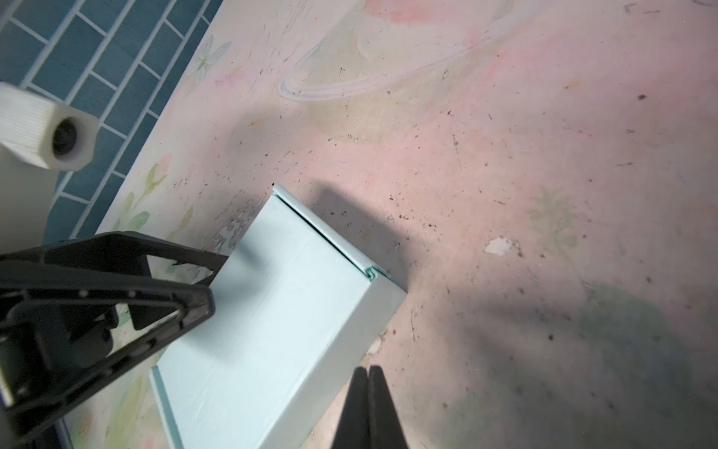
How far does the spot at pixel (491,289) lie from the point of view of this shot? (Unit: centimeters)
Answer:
14.1 cm
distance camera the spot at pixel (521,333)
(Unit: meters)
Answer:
0.129 m
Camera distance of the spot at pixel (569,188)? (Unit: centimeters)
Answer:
14.0 cm
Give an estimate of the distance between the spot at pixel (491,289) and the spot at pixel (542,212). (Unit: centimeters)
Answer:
4.9 cm
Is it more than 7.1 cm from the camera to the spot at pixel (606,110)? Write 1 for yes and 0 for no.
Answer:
1
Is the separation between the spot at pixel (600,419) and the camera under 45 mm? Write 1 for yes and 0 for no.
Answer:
0
